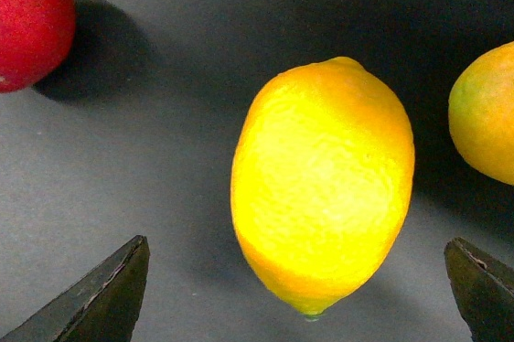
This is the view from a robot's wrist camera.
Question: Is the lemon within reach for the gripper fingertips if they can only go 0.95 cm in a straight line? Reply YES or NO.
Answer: NO

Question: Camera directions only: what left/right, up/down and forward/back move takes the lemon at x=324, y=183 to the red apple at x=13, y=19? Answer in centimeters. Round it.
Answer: 11 cm to the left / 6 cm up / 4 cm forward

